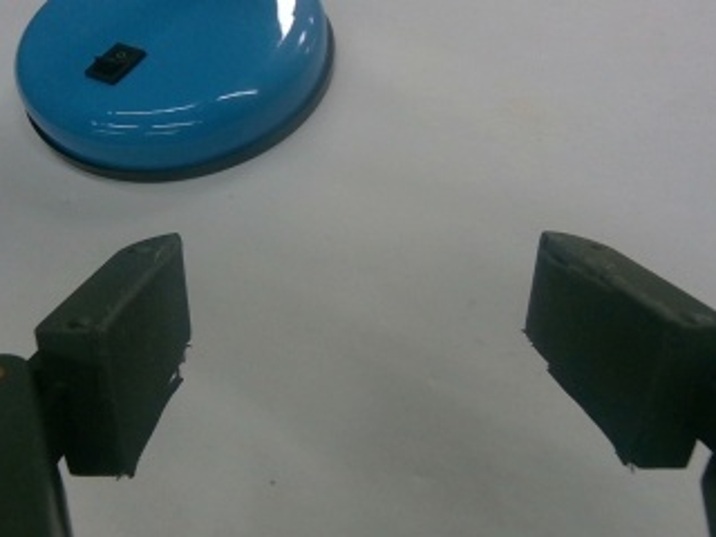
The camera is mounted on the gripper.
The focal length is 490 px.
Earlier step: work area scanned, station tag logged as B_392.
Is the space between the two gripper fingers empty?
Yes, there's no object between the fingers.
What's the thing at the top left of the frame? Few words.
round glossy blue base
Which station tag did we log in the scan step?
B_392
In this picture, how far from the camera is the small black rocker switch located at x=115, y=61?
0.188 m.
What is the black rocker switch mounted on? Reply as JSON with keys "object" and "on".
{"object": "black rocker switch", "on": "blue rounded base"}
Distance from camera to point x=327, y=126: does it exceed 0.4 m? (yes/no)
No.
